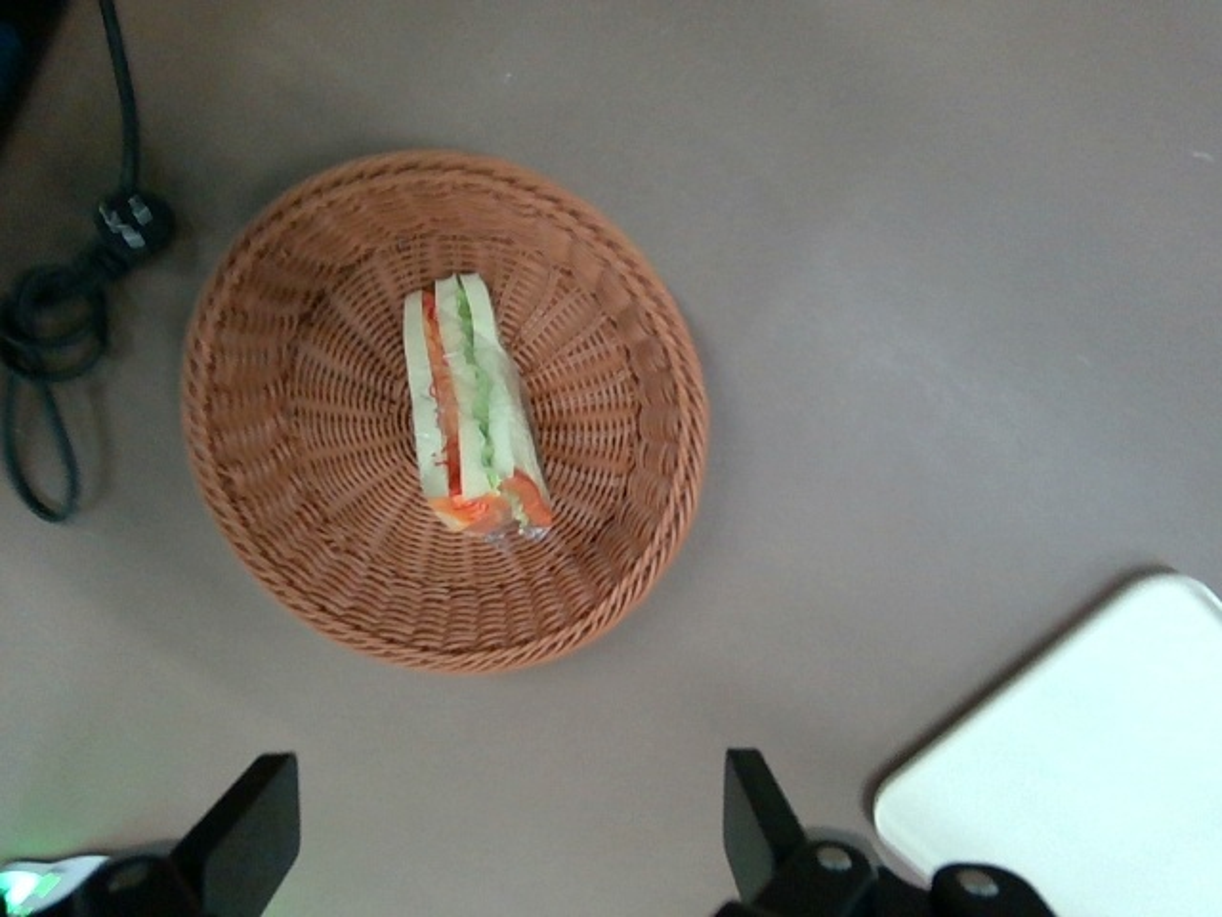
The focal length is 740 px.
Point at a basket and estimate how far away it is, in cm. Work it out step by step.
Position in the image: (287, 516)
Edge pixels: (184, 411), (707, 411)
Apparent size = 707 - 184 = 523 px
Physical size ~ 28.7 cm
Distance from the camera = focal length * physical size / apparent size = 740 * 28.7 / 523 = 40.6 cm
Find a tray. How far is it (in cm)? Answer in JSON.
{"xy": [1089, 803], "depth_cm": 50.5}
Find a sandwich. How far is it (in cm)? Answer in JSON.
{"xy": [474, 411], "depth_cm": 39.6}
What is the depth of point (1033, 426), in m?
0.449
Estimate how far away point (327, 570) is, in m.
0.435
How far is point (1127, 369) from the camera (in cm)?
43.9
